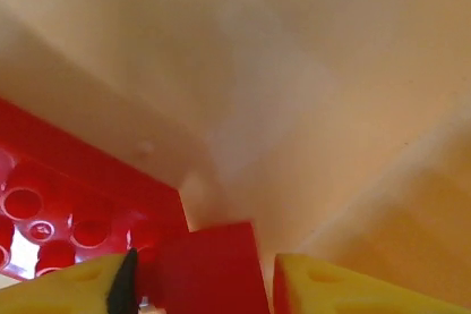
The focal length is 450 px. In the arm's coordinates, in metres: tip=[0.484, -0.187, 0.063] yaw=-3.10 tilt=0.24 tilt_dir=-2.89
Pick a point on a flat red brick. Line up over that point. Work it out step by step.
Flat red brick: pixel (22, 191)
Going straight down, the gripper lands at: (203, 279)
Offset right in the picture ≈ -0.036 m
Offset up in the picture ≈ 0.015 m
Picture right, in the arm's axes = (cos(yaw), sin(yaw)) = (cos(-3.10), sin(-3.10)) = (-0.999, -0.042)
Picture up, in the arm's axes = (-sin(yaw), cos(yaw)) = (0.042, -0.999)
Move = offset right * picture right + offset up * picture up = -0.036 * (-0.999, -0.042) + 0.015 * (0.042, -0.999) = (0.037, -0.013) m
Goal = tip + move = (0.484, -0.187) + (0.037, -0.013) = (0.521, -0.200) m
Distance to move = sqrt(0.037^2 + (-0.013)^2) = 0.039 m
Lined up to begin with (within 0.02 m)? 0.039 >= 0.02, so no
